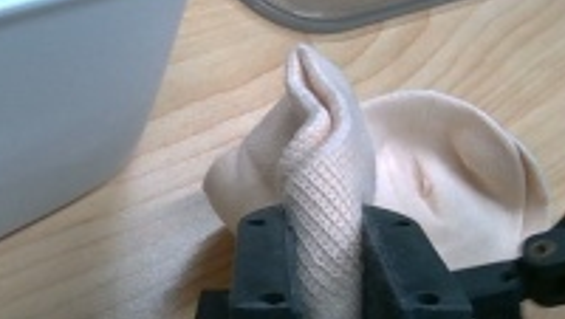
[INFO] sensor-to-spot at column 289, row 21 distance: 26.1 centimeters
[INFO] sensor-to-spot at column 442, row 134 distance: 17.5 centimeters
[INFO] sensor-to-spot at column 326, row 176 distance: 11.2 centimeters
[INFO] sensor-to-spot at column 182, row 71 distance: 22.2 centimeters
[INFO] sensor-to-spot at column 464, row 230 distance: 17.2 centimeters
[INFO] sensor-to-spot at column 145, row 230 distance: 17.3 centimeters
